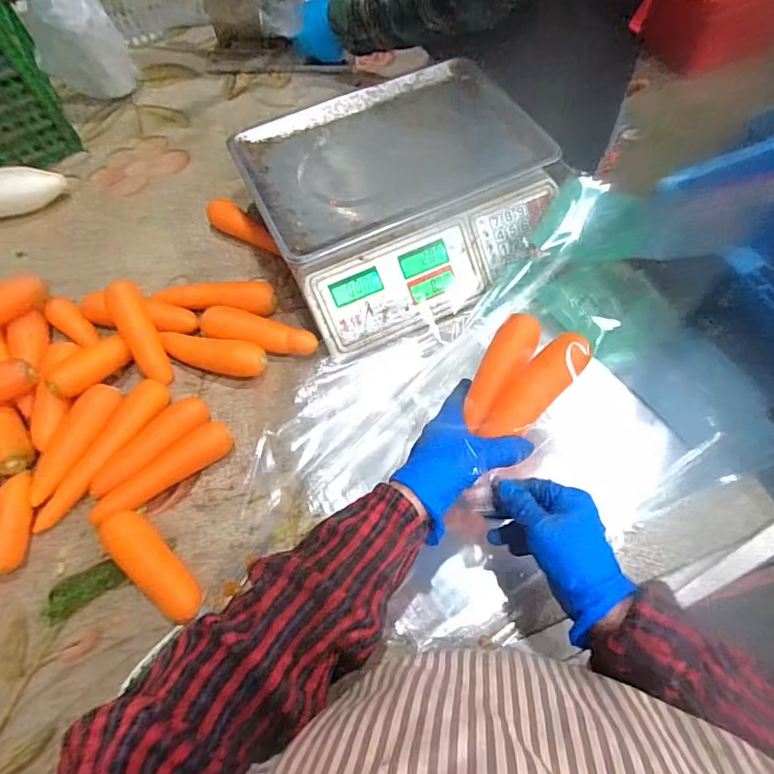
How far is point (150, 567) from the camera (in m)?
0.46
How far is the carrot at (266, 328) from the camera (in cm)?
59.1
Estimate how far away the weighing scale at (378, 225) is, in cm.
62.0
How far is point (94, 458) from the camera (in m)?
0.52
